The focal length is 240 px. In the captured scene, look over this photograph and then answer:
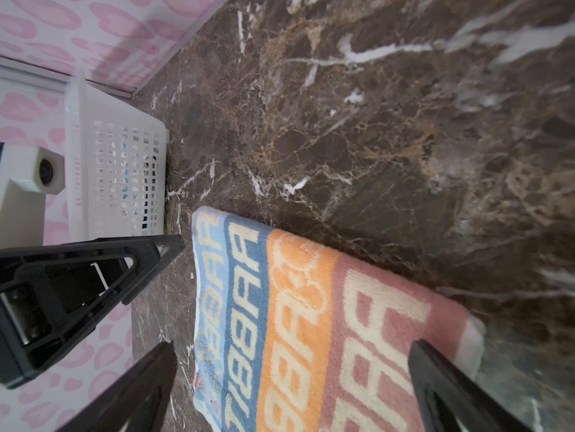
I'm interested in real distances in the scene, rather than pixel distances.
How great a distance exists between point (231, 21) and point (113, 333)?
74.6 cm

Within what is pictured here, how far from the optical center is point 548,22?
0.087 meters

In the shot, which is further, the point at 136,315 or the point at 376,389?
the point at 136,315

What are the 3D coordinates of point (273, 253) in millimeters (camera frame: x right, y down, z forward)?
(-10, 26, 180)

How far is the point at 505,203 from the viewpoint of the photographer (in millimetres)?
97

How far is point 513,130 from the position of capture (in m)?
0.095

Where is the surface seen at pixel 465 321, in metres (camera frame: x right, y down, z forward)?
(0.072, 0.040, 0.096)

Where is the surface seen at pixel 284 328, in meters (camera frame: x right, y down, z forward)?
(-0.002, 0.080, 0.183)

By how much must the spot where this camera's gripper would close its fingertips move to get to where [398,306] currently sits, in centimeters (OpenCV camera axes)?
(5.3, -1.0, 2.0)

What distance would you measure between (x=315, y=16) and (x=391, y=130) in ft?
0.320

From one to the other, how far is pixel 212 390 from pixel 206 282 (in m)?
0.115

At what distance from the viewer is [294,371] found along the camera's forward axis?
0.581ft

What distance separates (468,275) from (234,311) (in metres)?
0.192

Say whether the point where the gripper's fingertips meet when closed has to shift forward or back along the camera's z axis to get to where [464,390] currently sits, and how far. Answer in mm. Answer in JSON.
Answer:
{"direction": "back", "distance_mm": 28}

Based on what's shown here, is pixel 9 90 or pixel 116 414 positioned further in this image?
pixel 9 90

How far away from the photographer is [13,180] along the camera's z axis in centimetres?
16.6

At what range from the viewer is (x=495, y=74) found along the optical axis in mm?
98

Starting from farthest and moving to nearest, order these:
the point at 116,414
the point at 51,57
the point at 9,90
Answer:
the point at 9,90, the point at 51,57, the point at 116,414

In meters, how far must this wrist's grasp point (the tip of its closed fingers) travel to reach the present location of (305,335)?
0.078

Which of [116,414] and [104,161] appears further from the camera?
[104,161]

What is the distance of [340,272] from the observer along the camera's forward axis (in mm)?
138

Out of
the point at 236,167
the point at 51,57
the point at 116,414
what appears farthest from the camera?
the point at 51,57

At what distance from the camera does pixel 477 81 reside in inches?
4.03

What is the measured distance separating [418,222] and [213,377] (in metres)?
0.269

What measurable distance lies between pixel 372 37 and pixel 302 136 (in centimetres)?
6.8

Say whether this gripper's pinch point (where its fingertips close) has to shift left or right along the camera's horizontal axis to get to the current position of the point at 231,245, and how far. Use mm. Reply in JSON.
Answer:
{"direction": "left", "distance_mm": 51}

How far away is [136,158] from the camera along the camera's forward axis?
33.2 cm
